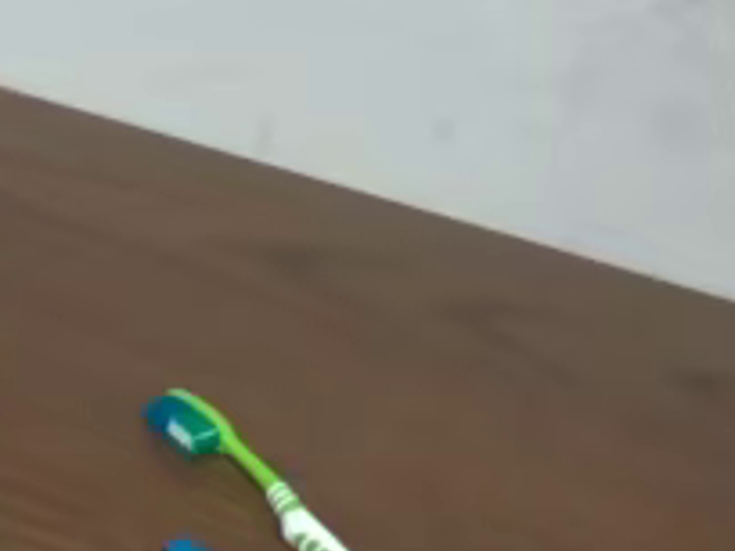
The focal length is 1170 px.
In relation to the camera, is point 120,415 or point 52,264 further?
point 52,264

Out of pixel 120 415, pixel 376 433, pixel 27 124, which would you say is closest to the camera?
pixel 120 415

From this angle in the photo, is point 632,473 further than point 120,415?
Yes

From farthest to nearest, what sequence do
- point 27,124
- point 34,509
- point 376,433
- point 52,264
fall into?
1. point 27,124
2. point 52,264
3. point 376,433
4. point 34,509

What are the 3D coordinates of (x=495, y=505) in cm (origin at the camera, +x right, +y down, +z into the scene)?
(4.5, 8.3, 42.1)

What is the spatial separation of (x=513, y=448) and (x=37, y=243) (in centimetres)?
21.4

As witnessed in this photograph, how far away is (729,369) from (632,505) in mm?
148

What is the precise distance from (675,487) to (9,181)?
316 mm

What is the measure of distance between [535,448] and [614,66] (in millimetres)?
217

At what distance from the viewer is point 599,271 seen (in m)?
0.628

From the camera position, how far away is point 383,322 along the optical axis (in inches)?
20.25

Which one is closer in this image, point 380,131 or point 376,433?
point 376,433

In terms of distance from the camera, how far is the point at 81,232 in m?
0.505

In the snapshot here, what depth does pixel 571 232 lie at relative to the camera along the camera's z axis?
0.630 m

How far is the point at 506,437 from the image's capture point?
1.515 ft

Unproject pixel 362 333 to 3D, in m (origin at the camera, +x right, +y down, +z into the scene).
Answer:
(-0.003, 0.025, 0.500)

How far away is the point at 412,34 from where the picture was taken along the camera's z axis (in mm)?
587

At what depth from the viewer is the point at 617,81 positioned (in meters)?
0.591

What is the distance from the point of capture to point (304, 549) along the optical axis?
0.361 metres

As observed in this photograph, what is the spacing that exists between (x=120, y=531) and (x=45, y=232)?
18.5cm

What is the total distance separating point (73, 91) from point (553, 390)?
0.295 m

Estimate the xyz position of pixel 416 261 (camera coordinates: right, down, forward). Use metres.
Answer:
(0.022, -0.006, 0.574)

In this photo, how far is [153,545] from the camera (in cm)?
34.9
